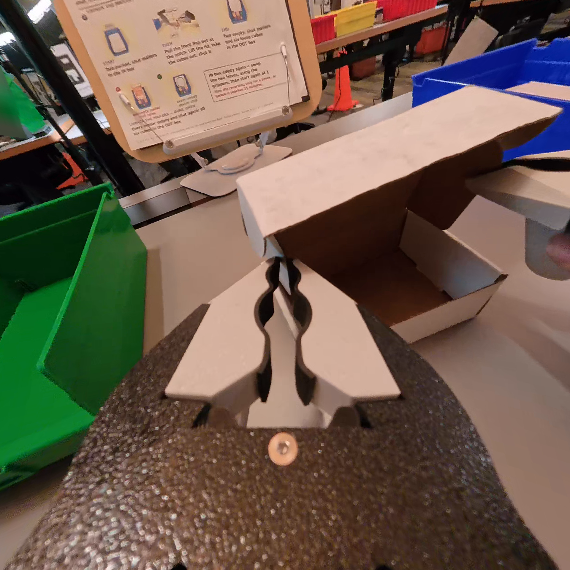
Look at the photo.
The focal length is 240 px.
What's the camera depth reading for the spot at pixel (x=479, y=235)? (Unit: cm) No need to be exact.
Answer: 27 cm
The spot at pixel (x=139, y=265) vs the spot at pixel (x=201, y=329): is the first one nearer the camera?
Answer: no
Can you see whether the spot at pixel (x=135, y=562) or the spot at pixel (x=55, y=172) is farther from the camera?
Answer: the spot at pixel (x=55, y=172)
